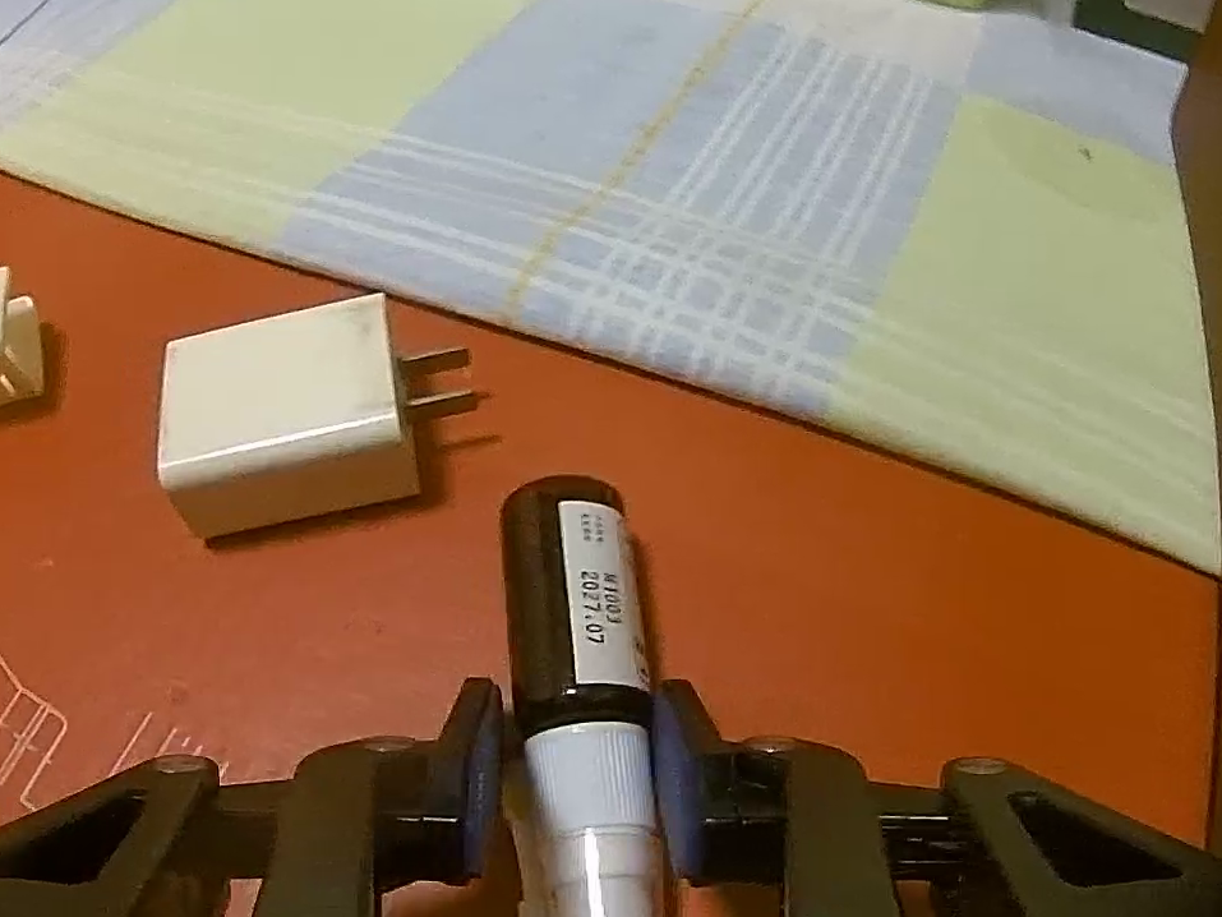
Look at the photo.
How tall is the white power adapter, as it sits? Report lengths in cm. 2.4 centimeters
